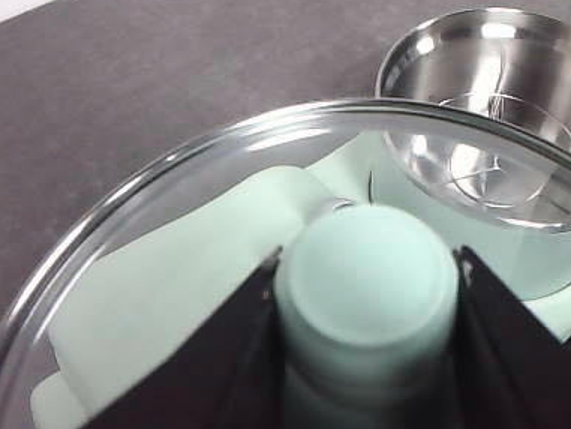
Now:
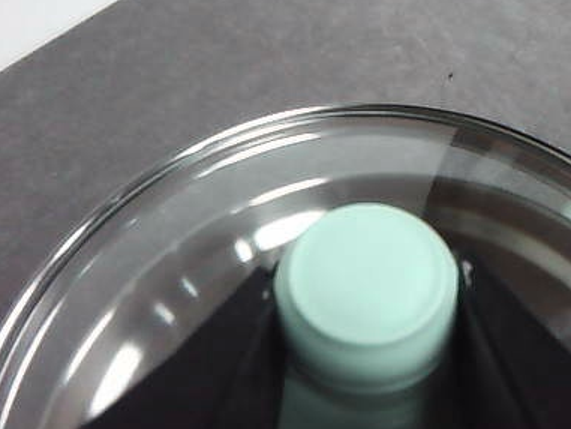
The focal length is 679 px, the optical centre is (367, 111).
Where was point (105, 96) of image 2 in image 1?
out of view
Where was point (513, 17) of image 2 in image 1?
out of view
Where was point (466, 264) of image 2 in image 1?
on the gripper
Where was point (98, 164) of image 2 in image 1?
out of view
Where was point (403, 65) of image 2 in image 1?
out of view
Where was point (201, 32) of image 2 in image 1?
out of view
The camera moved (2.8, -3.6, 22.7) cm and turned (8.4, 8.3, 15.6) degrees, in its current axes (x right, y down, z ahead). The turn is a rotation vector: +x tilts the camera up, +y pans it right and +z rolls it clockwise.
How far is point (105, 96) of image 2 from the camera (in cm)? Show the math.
Match in image 1: out of view, so can't triangulate
Depth ~ 47.6 cm
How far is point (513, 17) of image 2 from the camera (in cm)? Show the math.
Match in image 1: out of view, so can't triangulate
Depth ~ 53.4 cm
